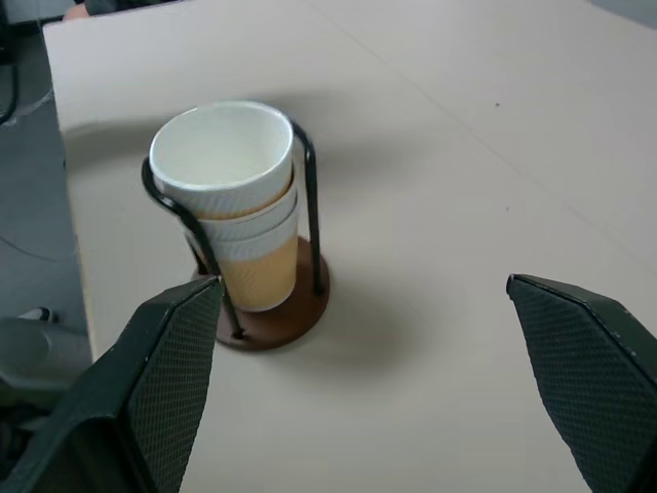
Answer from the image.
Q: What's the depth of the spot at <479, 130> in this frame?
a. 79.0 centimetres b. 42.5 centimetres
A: b
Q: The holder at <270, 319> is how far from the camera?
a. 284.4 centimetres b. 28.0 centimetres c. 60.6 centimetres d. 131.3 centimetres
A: b
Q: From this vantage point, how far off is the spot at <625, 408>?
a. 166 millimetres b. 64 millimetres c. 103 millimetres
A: b
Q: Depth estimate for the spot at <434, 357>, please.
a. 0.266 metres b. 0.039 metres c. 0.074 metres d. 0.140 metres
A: a
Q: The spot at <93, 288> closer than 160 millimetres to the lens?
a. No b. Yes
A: a
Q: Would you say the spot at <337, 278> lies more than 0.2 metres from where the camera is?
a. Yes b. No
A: a
